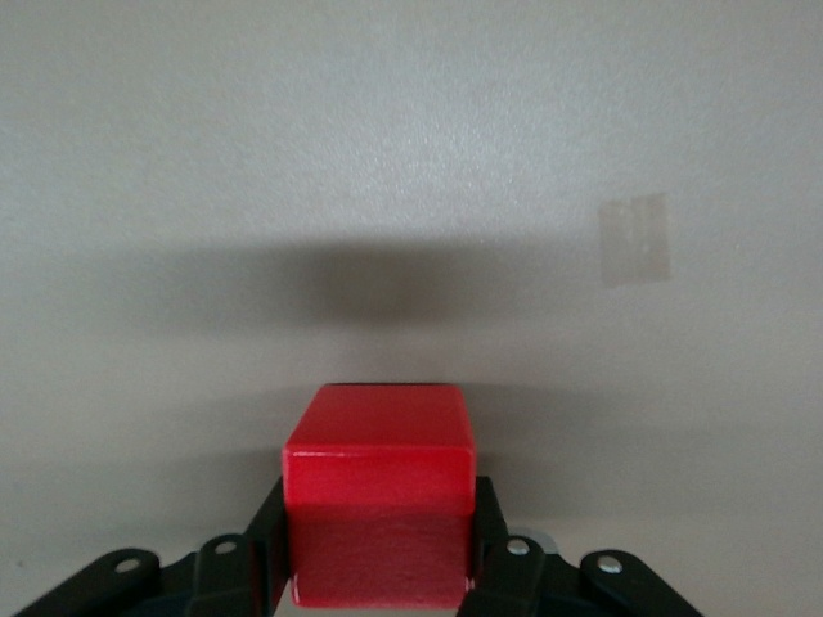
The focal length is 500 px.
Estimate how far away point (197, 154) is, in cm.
15.0
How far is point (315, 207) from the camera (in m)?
0.15
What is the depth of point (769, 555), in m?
0.18
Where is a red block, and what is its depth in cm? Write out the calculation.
Pixel: (378, 456)
Edge pixels: (286, 496), (473, 496)
Size in the image = 473 − 286 = 187 px
Actual size ≈ 4.8 cm
Depth = focal length × actual size ÷ size in the image = 500 × 4.8 ÷ 187 = 12.8 cm
